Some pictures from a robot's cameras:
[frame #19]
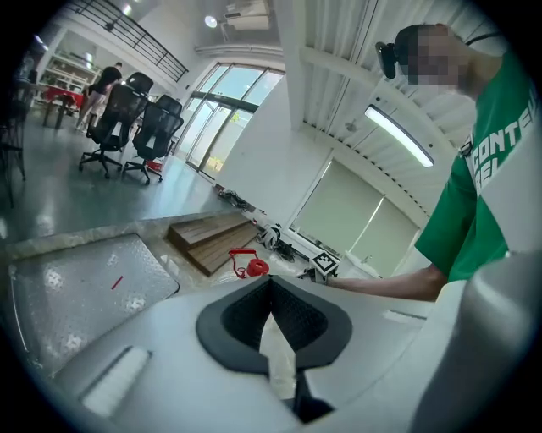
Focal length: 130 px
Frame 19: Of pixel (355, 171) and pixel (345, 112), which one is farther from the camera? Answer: pixel (355, 171)
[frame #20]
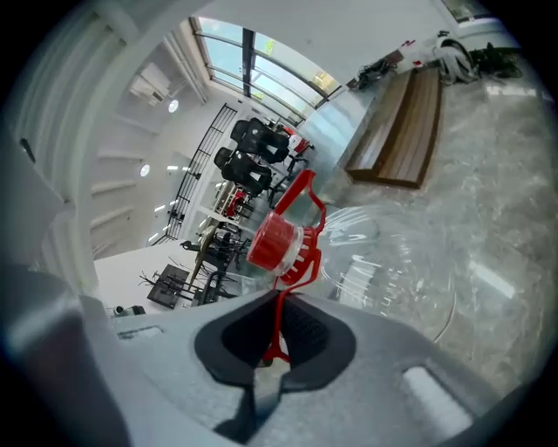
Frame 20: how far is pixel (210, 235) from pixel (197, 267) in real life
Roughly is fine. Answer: about 48 centimeters
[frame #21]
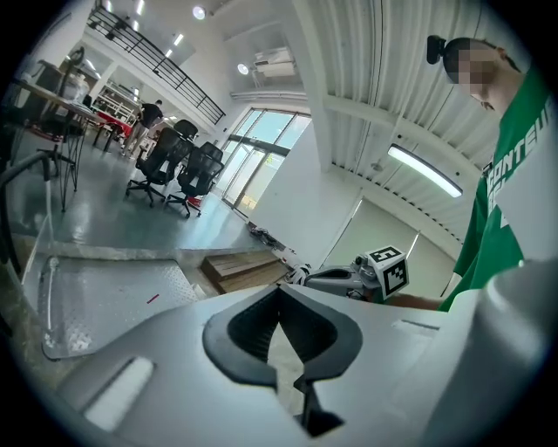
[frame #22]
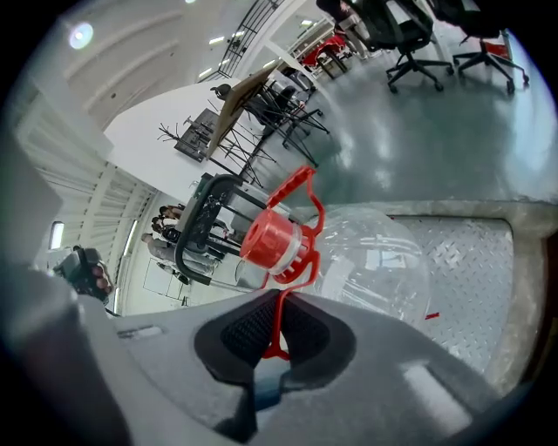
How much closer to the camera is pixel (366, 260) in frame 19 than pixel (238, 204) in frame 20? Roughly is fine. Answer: 171 centimeters
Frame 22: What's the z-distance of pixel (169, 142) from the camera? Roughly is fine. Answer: about 202 centimeters
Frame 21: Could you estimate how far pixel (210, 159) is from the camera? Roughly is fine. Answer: about 159 centimeters
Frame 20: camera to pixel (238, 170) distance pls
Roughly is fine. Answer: about 181 centimeters
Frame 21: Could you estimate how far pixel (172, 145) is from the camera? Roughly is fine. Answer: about 124 centimeters
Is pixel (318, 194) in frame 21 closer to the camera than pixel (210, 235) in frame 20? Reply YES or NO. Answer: NO
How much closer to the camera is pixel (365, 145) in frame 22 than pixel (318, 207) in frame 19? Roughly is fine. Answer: 247 centimeters
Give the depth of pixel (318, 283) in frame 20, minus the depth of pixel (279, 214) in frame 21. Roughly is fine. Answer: -264 centimeters
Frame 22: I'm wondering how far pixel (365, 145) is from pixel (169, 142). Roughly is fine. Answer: about 342 centimeters
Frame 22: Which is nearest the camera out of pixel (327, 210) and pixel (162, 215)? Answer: pixel (327, 210)
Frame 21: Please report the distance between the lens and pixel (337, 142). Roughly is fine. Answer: about 224 centimeters
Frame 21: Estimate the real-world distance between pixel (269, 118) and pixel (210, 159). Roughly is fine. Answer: about 468 centimeters
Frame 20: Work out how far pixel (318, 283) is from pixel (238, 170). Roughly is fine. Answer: about 178 centimeters
